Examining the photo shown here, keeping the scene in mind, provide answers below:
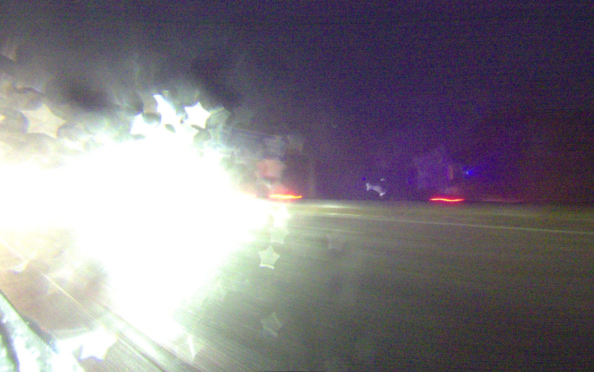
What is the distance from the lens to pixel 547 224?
34.7 ft

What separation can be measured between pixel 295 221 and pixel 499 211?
7.93 m

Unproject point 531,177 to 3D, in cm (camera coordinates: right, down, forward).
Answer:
(2510, -73, 3241)

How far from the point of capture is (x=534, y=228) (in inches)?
409

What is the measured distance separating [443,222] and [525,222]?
8.74 feet

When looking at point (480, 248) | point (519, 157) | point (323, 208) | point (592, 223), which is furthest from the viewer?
point (519, 157)

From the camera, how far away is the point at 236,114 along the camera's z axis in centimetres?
242

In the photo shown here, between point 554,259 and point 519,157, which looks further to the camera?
point 519,157

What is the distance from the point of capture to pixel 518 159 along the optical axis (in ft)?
108

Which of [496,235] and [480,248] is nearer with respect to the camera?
[480,248]

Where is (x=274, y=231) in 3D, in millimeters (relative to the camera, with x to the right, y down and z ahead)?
(-606, 1559, 10660)

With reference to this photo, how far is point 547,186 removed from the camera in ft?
107

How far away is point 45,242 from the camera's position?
8960mm

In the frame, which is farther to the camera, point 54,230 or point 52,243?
point 54,230

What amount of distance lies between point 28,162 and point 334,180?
74453 millimetres

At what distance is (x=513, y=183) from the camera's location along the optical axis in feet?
110

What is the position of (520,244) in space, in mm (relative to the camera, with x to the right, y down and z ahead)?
(5601, 1425, 7583)

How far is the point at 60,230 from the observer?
1166 centimetres

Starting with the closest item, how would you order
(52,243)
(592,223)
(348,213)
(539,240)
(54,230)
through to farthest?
1. (539,240)
2. (52,243)
3. (592,223)
4. (54,230)
5. (348,213)

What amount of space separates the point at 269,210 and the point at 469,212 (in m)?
11.1

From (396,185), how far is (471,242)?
71.7m

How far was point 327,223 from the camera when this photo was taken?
1265cm

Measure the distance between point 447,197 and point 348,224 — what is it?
444 cm
